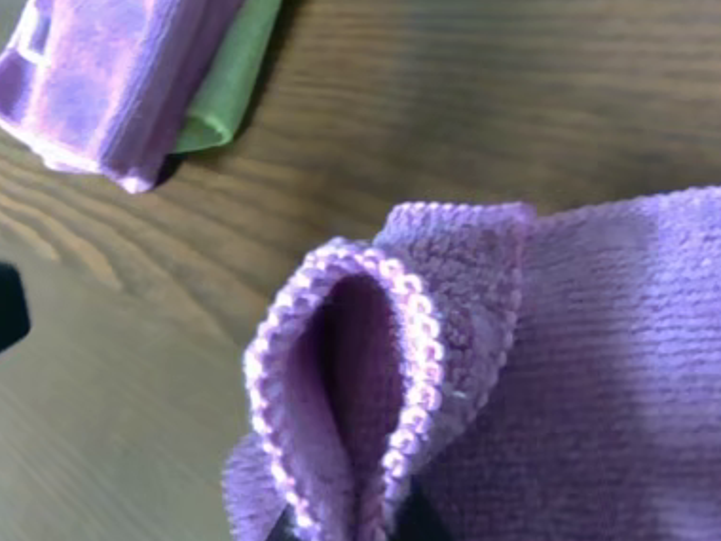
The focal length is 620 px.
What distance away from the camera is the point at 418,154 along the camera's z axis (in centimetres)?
20.1

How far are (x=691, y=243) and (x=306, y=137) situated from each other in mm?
149

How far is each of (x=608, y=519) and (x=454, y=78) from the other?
14.5 centimetres

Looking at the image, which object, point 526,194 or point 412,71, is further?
point 412,71

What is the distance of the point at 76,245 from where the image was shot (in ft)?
0.99

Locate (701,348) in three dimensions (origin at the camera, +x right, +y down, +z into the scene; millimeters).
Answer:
(59, 14, 107)

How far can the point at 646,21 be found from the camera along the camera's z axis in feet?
0.56

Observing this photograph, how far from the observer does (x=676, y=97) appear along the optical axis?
0.528ft

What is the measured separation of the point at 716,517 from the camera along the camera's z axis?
0.10m

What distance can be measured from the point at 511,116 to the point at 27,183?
286mm

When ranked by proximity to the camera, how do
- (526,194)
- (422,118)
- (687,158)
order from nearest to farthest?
1. (687,158)
2. (526,194)
3. (422,118)

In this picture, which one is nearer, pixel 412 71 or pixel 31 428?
pixel 412 71

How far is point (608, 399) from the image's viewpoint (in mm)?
110

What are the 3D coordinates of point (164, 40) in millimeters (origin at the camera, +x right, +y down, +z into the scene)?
(-72, -84, 226)

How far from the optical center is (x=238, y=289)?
229mm

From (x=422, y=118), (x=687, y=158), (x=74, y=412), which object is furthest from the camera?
(x=74, y=412)

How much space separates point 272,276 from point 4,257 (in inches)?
8.08

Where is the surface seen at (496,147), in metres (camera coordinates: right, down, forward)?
(0.041, -0.037, 0.186)

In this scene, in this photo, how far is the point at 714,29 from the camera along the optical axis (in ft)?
0.53

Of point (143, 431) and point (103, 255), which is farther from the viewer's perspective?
point (103, 255)

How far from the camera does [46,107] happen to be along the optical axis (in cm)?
26.2

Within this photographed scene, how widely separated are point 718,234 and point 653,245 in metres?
0.01

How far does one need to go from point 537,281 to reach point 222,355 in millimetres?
133
